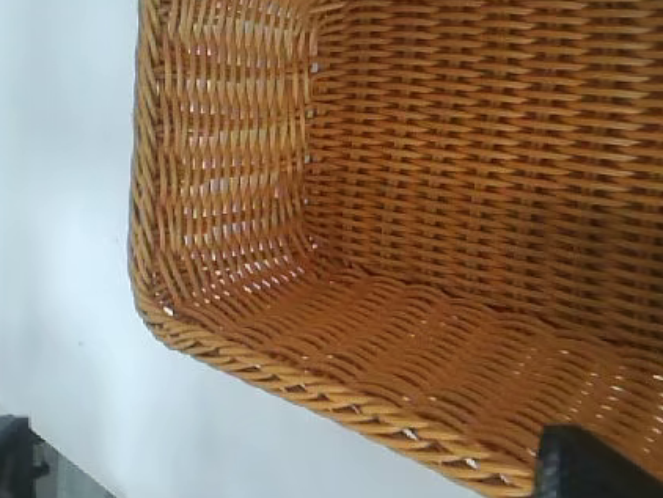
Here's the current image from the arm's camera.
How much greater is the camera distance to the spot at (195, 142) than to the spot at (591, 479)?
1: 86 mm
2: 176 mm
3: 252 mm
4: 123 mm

3

